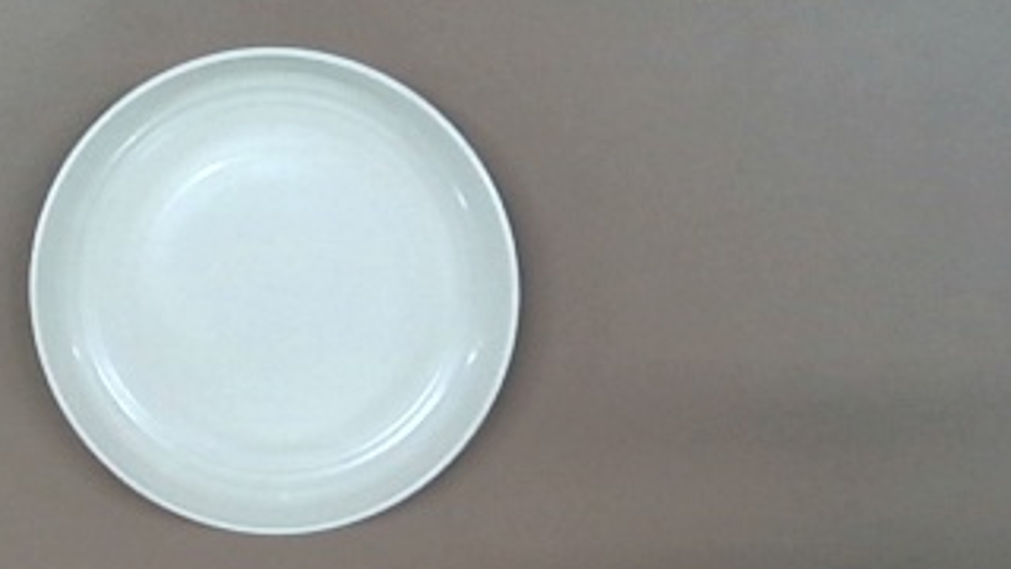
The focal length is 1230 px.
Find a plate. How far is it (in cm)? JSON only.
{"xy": [279, 279], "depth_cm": 51.2}
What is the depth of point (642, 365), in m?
0.526
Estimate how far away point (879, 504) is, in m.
0.541
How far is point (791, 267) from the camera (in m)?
0.517
